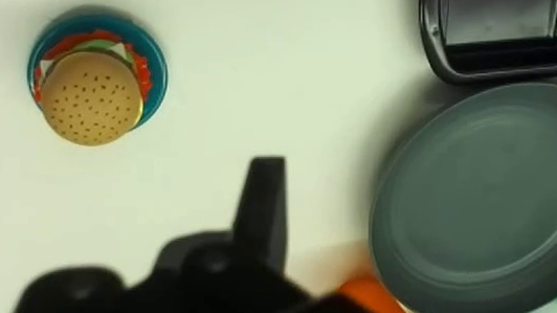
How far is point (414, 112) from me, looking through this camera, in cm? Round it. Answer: 66 cm.
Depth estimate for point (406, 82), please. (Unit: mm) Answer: 642 mm.
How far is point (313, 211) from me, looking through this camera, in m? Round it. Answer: 0.68 m.
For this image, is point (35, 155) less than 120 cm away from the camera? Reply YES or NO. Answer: YES.
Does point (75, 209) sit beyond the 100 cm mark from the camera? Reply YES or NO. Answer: NO.
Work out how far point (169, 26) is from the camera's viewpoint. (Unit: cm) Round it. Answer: 59 cm.
